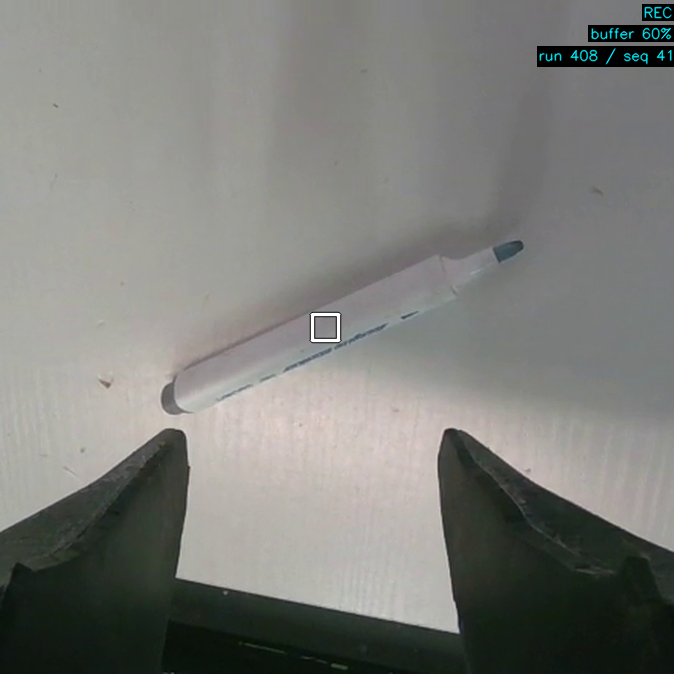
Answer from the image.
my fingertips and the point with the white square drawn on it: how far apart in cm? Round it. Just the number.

4

